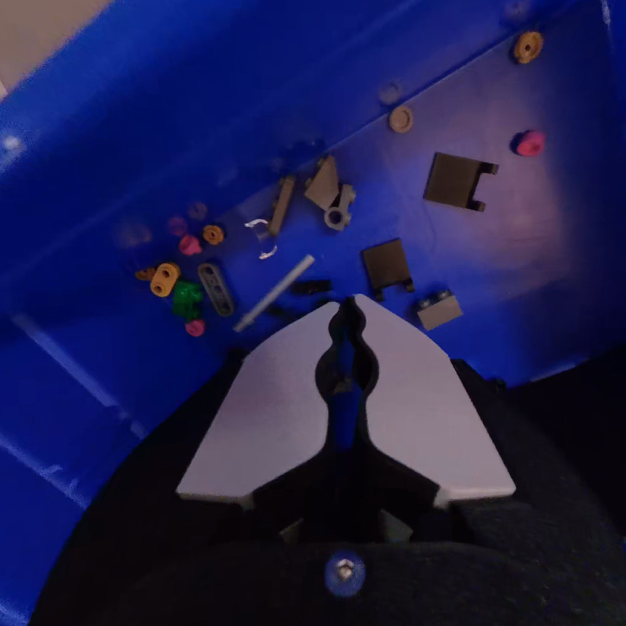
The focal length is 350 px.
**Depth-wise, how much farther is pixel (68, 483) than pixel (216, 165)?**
26 millimetres.

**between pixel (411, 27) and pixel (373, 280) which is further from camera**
Pixel (373, 280).

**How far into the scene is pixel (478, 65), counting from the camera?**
111 millimetres.

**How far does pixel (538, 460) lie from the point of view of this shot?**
63 millimetres.

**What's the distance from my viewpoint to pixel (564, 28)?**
104 millimetres.

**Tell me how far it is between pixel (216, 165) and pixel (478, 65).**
94 millimetres.

